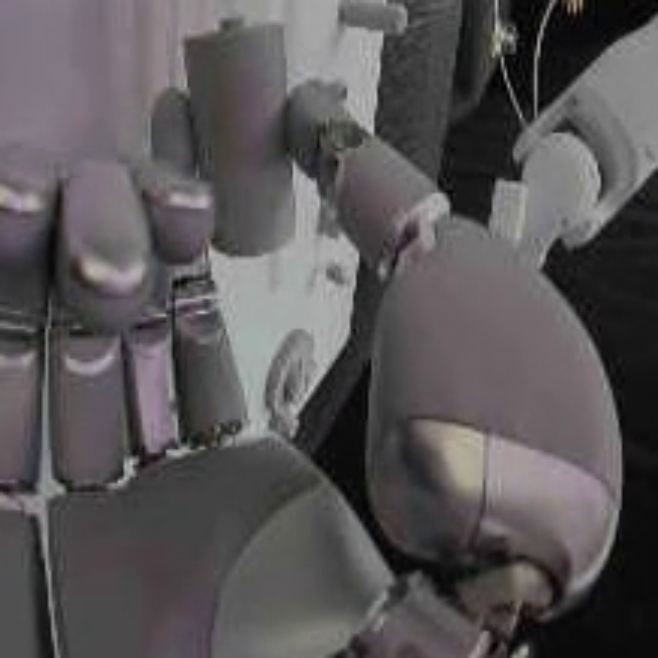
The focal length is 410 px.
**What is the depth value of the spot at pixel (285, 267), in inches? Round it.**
In this image, the depth of the spot at pixel (285, 267) is roughly 11 in.

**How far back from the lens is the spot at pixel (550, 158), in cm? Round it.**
Looking through the camera, the spot at pixel (550, 158) is about 36 cm away.

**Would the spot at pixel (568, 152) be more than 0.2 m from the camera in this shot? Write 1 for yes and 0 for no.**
1

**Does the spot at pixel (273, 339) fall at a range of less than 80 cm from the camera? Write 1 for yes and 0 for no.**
1

